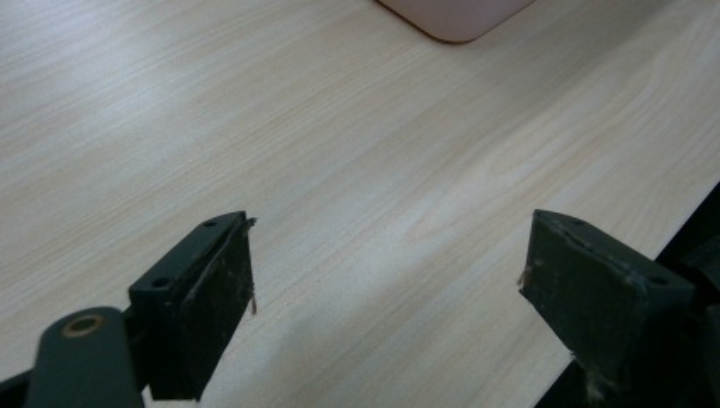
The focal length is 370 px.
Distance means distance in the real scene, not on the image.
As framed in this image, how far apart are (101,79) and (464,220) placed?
18.8 cm

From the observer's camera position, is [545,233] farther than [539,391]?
No

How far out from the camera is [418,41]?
201 millimetres

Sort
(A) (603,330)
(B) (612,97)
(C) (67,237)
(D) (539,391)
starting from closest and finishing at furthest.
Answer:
(A) (603,330) → (D) (539,391) → (C) (67,237) → (B) (612,97)

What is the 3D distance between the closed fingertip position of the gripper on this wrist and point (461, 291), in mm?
41

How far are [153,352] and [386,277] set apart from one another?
0.276 ft

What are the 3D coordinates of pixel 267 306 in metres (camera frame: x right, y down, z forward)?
(-0.032, 0.036, 0.129)

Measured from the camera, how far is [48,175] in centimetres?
15.4

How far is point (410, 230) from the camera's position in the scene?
0.145 metres

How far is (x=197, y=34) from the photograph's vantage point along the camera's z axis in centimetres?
20.2

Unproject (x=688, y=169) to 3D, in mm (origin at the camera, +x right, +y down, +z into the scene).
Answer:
(145, -16, 162)

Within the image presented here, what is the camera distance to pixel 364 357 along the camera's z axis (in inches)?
4.77

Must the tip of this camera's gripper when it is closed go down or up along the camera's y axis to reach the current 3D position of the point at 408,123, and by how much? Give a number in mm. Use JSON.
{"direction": "up", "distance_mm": 45}

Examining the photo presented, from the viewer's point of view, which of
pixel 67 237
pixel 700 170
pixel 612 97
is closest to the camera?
pixel 67 237

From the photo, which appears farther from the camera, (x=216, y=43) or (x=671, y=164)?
(x=216, y=43)

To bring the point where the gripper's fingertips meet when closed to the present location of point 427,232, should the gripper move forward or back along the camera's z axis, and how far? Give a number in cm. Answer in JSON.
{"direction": "forward", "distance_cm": 3.1}

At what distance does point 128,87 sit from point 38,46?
0.208 ft

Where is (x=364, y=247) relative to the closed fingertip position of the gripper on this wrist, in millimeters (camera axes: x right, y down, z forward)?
(-8, 9, 27)

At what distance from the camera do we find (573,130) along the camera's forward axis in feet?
0.563

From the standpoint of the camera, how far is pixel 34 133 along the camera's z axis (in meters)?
0.165

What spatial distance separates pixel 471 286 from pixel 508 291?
1.4 centimetres

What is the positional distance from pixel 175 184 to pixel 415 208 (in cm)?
10.0

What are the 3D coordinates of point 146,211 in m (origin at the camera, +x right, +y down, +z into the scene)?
(-0.085, 0.003, 0.147)

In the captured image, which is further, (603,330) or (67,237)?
(67,237)

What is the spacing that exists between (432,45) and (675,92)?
0.410 feet

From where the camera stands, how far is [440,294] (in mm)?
132

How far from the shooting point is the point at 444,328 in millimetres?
126
